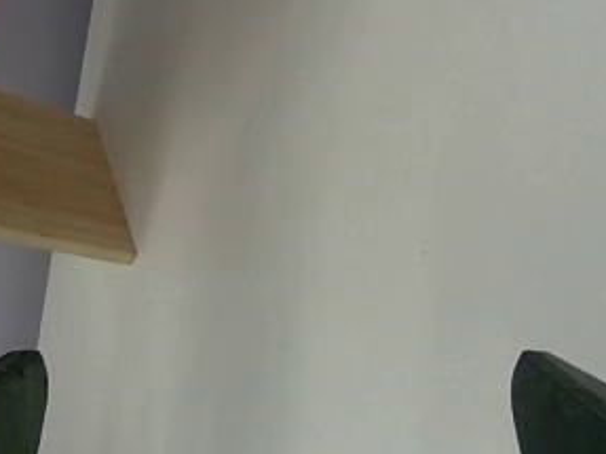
- Point (x=193, y=68) vs point (x=512, y=79), which is nearer the lens? Tell me briefly.
- Point (x=512, y=79) is closer.
- Say how far point (x=410, y=438) is from point (x=66, y=218). Tell me briefly.
- roughly 388 millimetres
- Estimate the camera's range to point (x=391, y=28). Tell me briefly.
- 522 millimetres.
- Estimate how far from the lens point (x=220, y=142) is. Tell me briefly.
- 653 millimetres, roughly.
- Which is closer to where the photo was taken from, point (x=410, y=438) or point (x=169, y=319)? Tell me briefly.
- Should be point (x=410, y=438).
- What depth does the camera see point (x=66, y=218) at? Tell me briefly.
- Roughly 705 millimetres.
- What is the Euclidean distance between point (x=391, y=28) and point (x=512, y=79)? Tell me briefly.
- About 109 millimetres.
